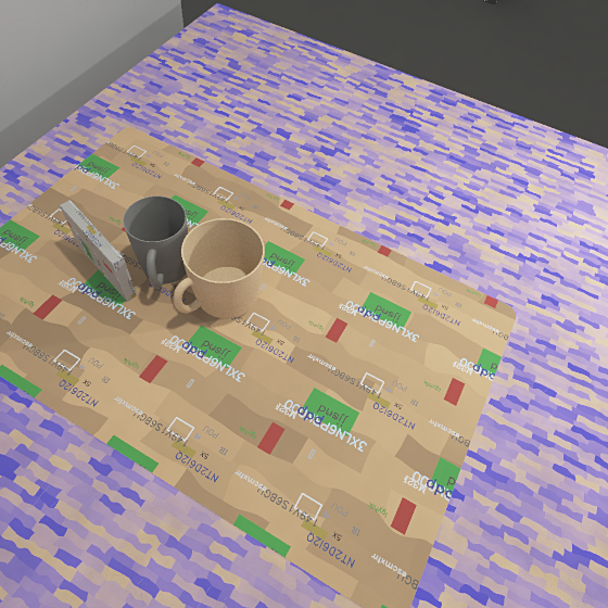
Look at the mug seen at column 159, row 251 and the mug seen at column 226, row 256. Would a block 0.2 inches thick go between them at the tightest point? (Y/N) Y
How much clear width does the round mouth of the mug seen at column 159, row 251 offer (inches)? about 2.8 inches
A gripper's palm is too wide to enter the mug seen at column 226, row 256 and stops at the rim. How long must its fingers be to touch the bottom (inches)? about 3.4 inches
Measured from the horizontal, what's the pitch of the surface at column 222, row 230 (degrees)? about 87 degrees
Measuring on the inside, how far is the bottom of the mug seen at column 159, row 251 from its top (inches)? about 3.6 inches
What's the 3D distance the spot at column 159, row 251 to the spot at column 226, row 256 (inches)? about 3.8 inches
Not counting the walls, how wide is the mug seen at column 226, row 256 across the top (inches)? about 3.7 inches
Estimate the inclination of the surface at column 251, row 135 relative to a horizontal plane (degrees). about 0 degrees
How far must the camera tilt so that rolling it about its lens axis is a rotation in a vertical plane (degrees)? about 57 degrees
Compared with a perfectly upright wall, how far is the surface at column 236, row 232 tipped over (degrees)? about 3 degrees
